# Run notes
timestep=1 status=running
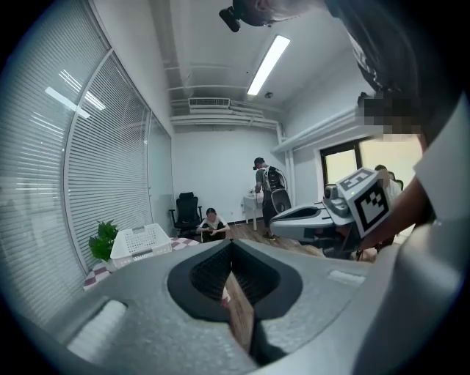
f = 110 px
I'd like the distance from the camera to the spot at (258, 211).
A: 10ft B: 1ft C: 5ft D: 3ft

A

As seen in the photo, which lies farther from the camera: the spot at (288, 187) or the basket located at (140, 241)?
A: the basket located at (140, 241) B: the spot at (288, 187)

B

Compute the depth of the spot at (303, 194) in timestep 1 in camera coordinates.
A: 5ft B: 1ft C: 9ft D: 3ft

C

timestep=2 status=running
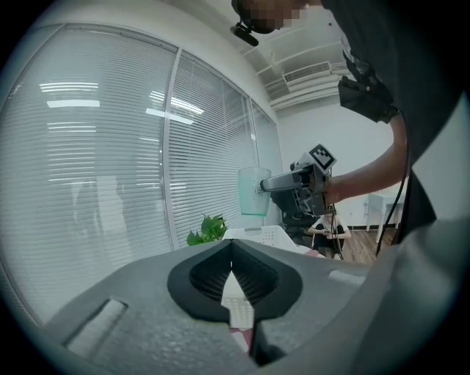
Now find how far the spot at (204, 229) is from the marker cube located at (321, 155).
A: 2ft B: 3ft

A

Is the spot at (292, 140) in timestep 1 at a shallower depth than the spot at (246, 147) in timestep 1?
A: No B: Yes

B

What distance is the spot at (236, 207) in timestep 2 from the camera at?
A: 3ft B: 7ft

A

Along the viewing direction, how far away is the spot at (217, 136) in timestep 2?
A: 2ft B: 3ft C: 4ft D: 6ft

B

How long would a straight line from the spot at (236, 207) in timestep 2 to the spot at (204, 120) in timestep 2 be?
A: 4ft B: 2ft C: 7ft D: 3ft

D

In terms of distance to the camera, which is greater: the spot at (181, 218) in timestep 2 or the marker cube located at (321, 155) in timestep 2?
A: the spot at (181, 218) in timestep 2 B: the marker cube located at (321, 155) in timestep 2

A

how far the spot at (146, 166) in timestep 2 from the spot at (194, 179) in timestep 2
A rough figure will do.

1ft

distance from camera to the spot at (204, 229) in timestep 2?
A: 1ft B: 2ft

B

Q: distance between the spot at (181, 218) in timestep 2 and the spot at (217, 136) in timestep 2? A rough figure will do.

2ft

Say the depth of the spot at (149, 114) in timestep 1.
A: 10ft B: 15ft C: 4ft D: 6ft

C

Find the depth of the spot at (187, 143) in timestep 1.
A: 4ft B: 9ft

B

